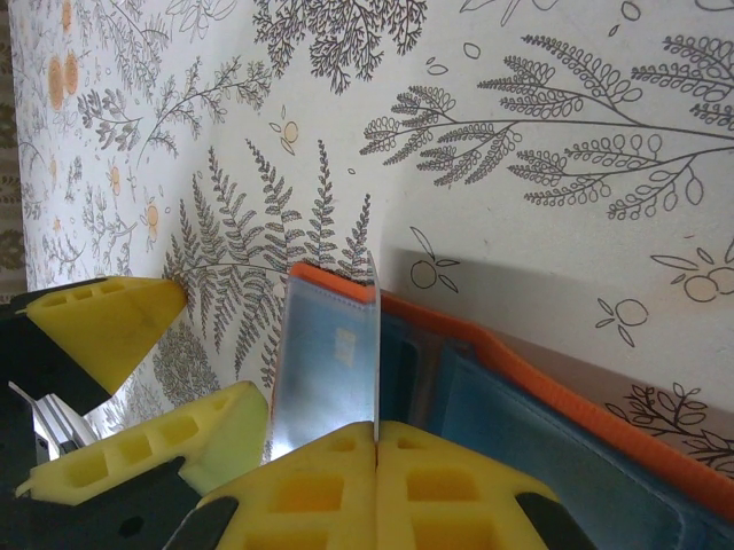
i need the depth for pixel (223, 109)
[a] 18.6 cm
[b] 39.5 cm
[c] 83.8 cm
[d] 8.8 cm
a

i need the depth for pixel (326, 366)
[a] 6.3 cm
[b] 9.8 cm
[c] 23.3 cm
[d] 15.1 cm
d

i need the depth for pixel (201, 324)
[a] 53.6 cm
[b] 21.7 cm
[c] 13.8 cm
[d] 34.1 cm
b

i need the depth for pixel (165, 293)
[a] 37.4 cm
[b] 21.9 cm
b

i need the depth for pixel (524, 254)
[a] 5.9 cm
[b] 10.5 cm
b

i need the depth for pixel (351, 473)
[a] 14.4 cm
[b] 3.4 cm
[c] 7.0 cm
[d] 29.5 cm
c

